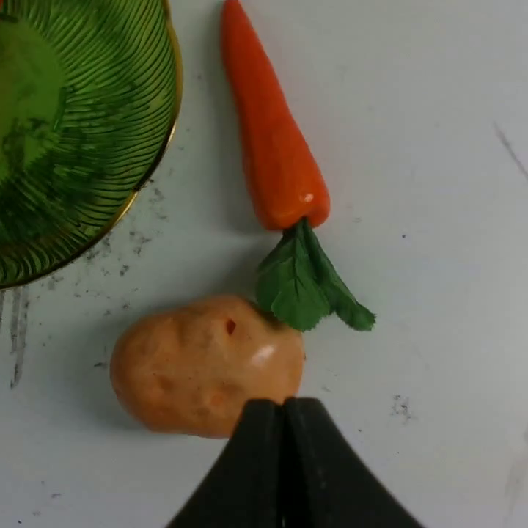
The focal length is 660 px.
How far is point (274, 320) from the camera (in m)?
0.32
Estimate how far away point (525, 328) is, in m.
0.36
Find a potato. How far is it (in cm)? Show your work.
Position in the image: (205, 356)
Edge pixels: (118, 398), (302, 341)
Span in pixels = sqrt((302 - 118)**2 + (398 - 341)**2) = 193 px
Real span ~ 9.1 cm
Distance from the camera = focal length * real span / span in pixels = 660 * 9.1 / 193 = 31.1 cm
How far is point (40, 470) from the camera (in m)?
0.35
